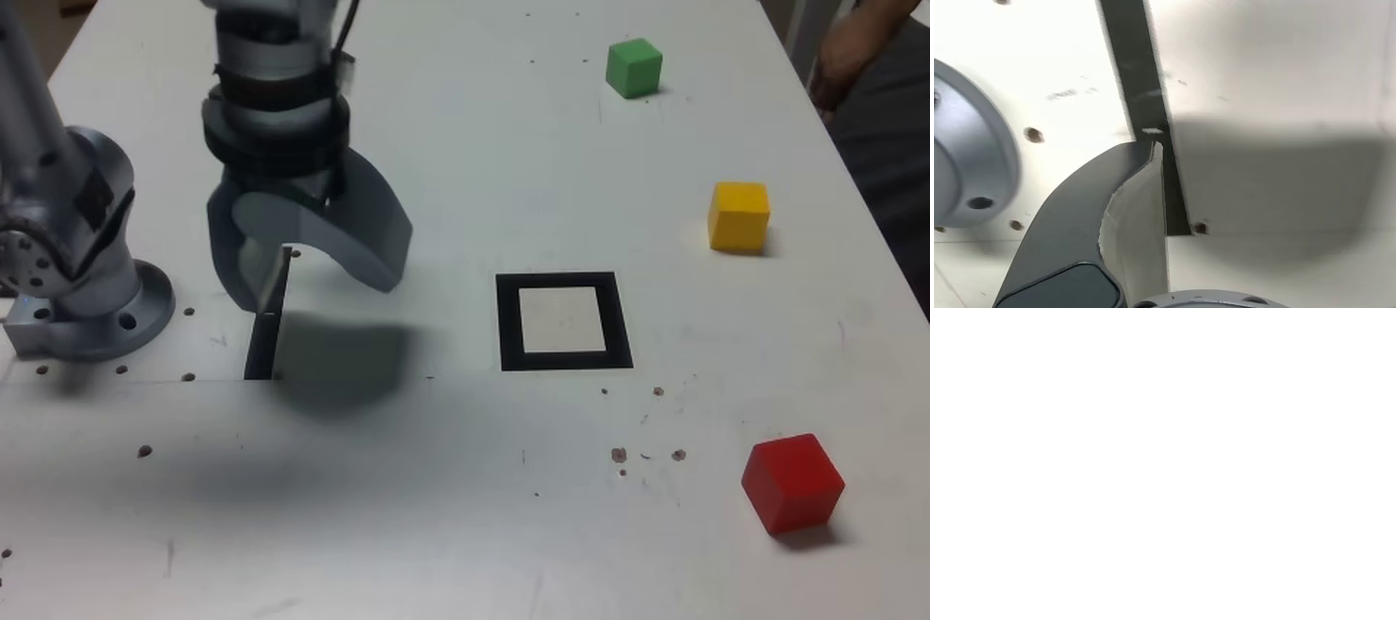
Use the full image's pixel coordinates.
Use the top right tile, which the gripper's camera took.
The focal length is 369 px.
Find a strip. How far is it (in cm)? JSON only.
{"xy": [1137, 67], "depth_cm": 16.2}
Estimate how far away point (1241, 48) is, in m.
0.151
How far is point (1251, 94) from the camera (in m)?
0.161
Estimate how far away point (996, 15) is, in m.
0.158
